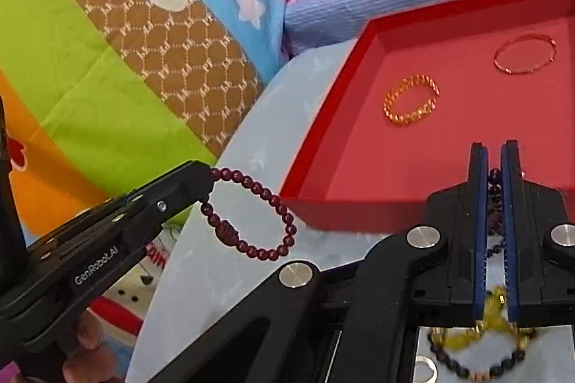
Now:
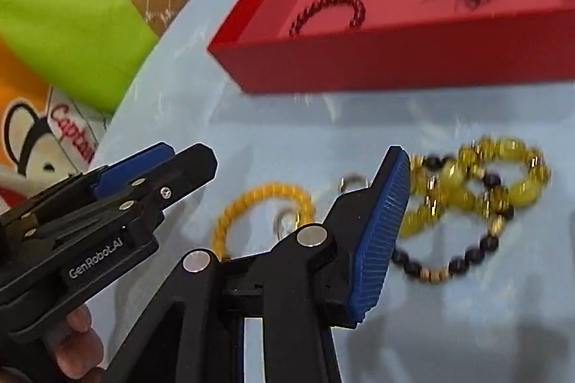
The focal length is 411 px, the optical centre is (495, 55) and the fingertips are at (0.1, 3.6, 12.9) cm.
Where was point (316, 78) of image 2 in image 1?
[373, 222]
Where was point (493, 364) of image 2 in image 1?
out of view
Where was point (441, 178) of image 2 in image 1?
[481, 310]
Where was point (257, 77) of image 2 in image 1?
[323, 220]
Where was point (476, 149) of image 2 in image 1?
[507, 286]
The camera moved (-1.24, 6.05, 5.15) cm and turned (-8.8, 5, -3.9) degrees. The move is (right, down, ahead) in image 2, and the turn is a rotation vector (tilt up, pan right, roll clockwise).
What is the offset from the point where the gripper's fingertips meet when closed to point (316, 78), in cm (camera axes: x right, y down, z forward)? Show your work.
Same point in image 1: (373, 222)
Lens distortion: too large to triangulate
Depth ~ 22.5 cm
Right of the camera ~ -10.5 cm
Down from the camera ~ 1.3 cm
From the fingertips = (right, down, depth) - fingertips = (-10.5, 1.3, 22.5) - (0.1, 3.6, 12.9) = (-10.6, -2.3, 9.6) cm
Between the fingers? no
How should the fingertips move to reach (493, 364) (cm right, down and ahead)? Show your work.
Same point in image 1: out of view, so can't triangulate
Depth ~ 12.4 cm
Right of the camera ~ 0.0 cm
Down from the camera ~ 11.8 cm
From the fingertips = (right, down, depth) - fingertips = (0.0, 11.8, 12.4) - (0.1, 3.6, 12.9) = (-0.1, 8.2, -0.5) cm
Between the fingers? no
